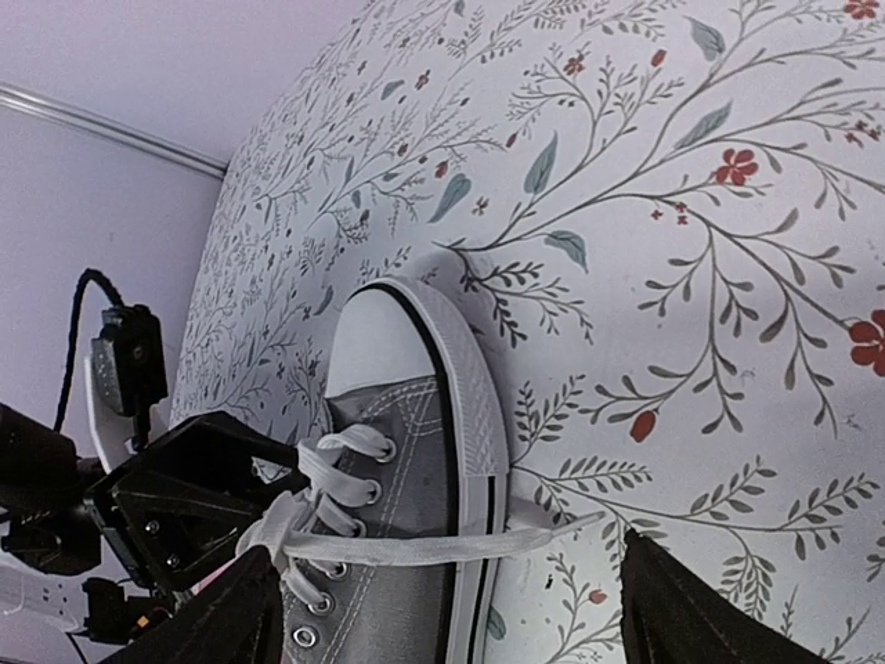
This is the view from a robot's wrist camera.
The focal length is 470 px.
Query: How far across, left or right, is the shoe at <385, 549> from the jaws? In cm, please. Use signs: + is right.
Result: -2.2
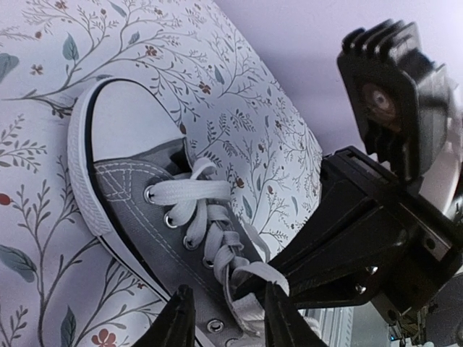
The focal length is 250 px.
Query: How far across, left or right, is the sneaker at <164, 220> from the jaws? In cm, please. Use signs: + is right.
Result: -3.2
